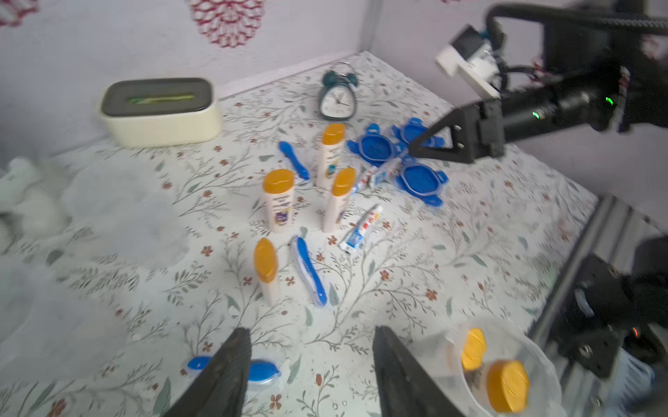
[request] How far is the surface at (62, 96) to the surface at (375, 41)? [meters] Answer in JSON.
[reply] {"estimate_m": 0.808}
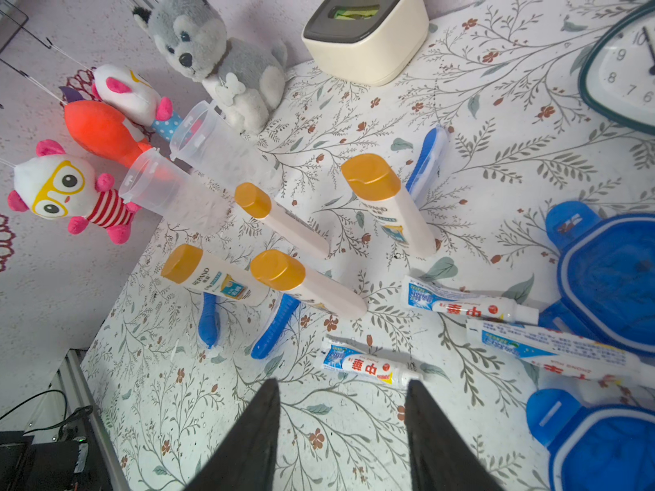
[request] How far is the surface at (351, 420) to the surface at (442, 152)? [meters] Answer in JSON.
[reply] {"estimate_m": 0.260}
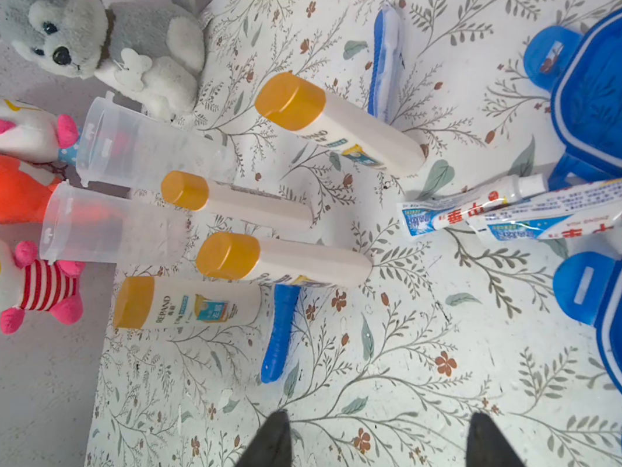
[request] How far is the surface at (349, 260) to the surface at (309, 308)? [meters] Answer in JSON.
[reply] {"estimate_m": 0.084}
